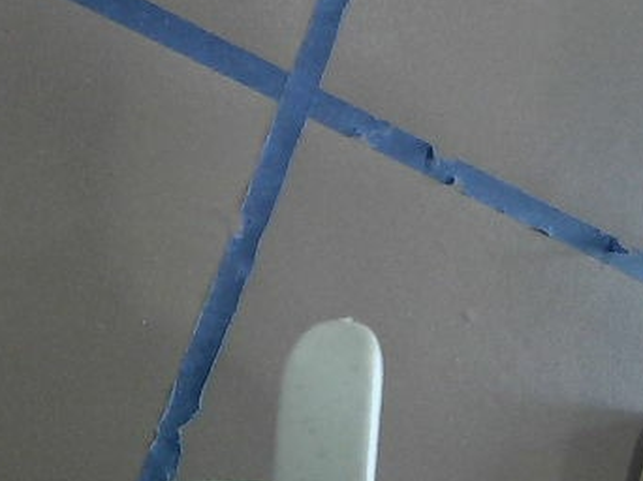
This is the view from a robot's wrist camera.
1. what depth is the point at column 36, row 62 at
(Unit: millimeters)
226
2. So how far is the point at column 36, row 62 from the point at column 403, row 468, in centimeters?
16.2
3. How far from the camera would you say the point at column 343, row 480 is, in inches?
5.4
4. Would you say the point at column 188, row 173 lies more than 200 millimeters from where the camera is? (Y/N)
Y
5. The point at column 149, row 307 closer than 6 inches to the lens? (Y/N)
N
